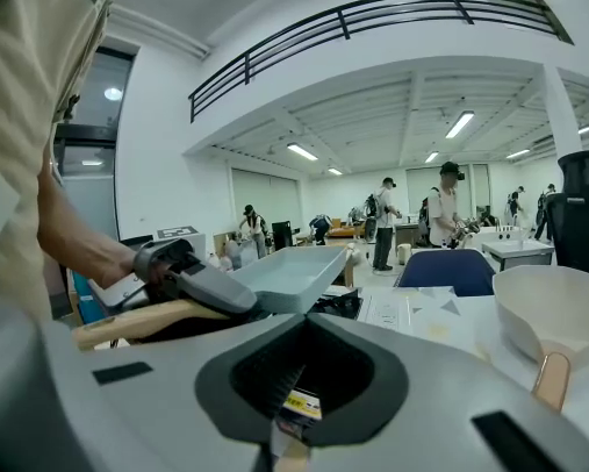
Looking through the camera, the surface at (245, 83) is about 2.02 meters away.
Between the surface at (328, 101) and the surface at (266, 179), the one that comes first in depth is the surface at (328, 101).
Looking at the surface at (351, 197) and the surface at (275, 87), the one further back is the surface at (351, 197).
